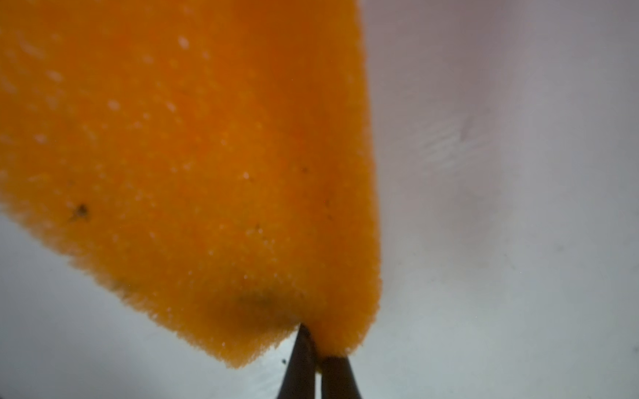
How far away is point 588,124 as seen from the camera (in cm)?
9.0

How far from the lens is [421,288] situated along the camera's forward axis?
10.5 cm

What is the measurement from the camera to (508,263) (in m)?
0.105

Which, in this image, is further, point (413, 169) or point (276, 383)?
point (276, 383)

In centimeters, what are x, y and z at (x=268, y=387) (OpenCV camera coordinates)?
(-2.3, 7.9, 11.3)

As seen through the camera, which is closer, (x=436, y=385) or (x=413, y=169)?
(x=413, y=169)

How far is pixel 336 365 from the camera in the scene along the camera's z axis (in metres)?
0.070

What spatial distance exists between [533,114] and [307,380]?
0.109 m

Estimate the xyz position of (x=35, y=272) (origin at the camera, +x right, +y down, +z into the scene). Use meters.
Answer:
(-0.093, 0.022, 0.080)

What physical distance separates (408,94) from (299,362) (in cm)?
8.3

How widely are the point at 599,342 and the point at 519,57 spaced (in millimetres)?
141

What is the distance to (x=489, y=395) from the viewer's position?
0.426 feet

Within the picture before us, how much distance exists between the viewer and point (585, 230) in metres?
0.105

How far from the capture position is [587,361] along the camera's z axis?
0.429ft

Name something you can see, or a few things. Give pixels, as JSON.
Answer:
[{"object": "fuzzy orange rectangular sponge", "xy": [175, 146]}]

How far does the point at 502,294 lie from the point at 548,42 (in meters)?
0.092

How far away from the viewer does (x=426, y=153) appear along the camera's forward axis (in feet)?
0.285

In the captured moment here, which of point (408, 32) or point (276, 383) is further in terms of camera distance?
point (276, 383)
